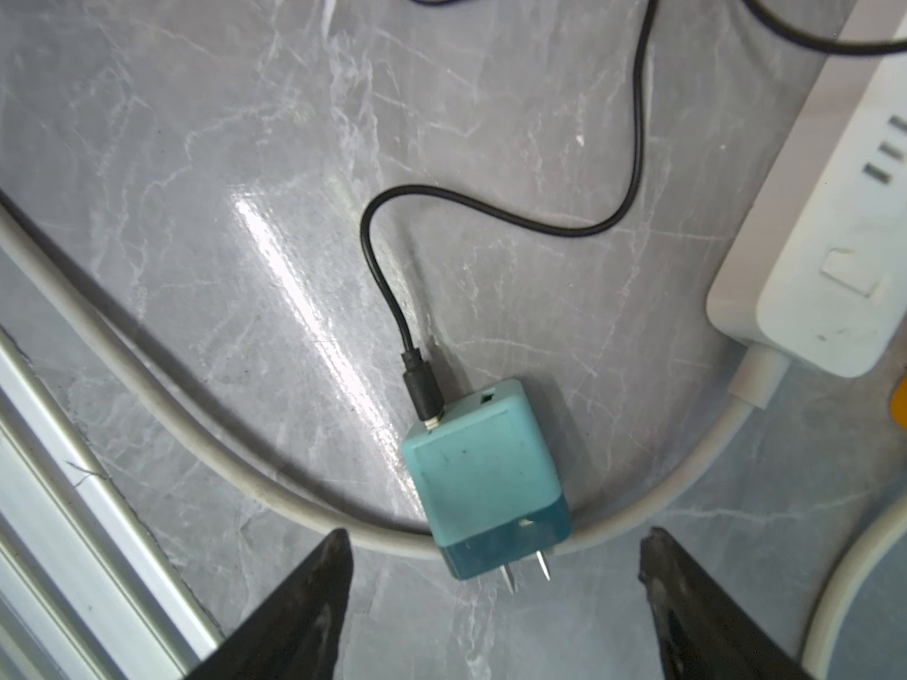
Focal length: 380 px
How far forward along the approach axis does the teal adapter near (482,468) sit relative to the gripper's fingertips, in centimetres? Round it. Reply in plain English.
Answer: The remaining forward travel before the fingers are even with the teal adapter near (482,468) is 2 cm.
